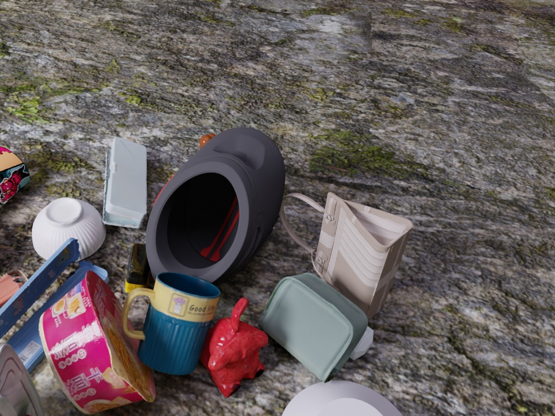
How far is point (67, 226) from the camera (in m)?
0.821
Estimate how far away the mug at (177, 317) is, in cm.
66.6
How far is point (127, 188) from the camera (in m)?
0.894
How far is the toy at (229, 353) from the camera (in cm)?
68.7
